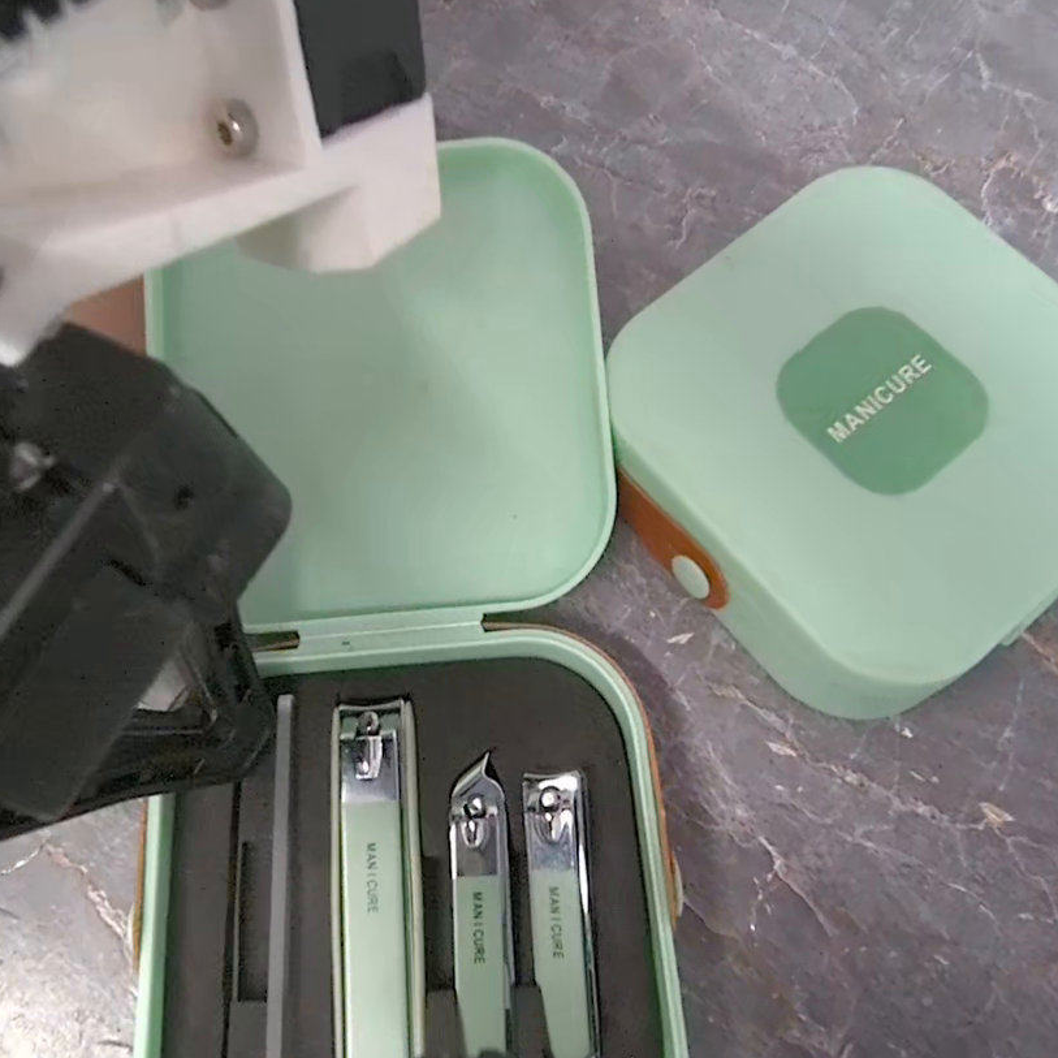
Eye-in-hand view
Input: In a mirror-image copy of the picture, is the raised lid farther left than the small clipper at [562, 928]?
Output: no
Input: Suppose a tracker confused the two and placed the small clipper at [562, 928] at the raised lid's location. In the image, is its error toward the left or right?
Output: left
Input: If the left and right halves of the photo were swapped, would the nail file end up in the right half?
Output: yes
